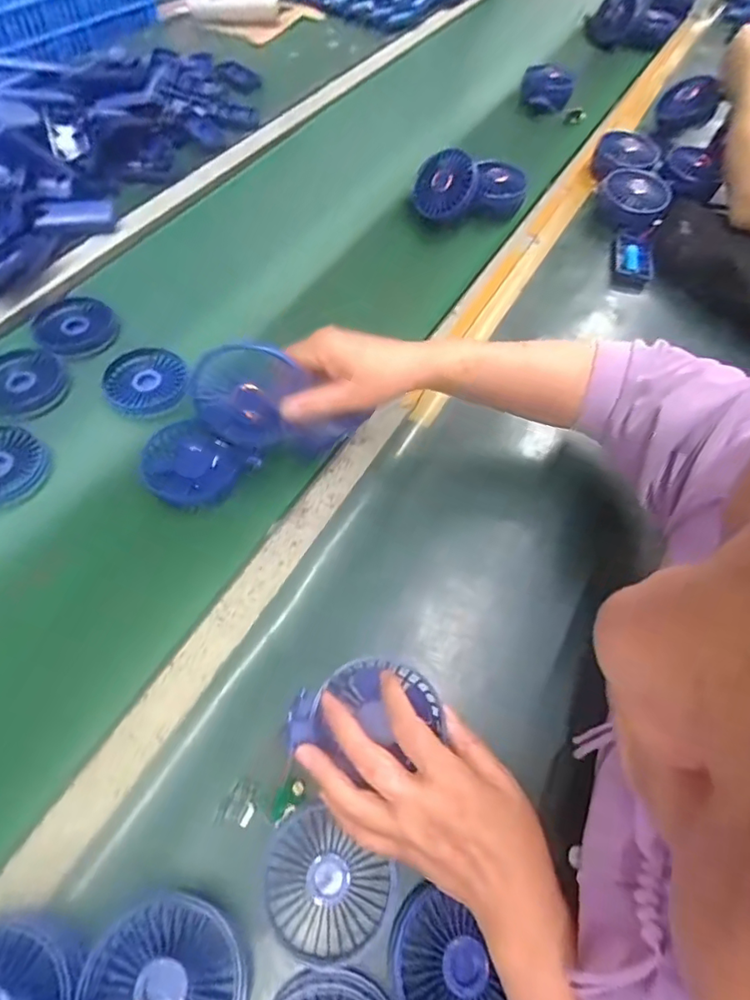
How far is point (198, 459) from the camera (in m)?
0.52
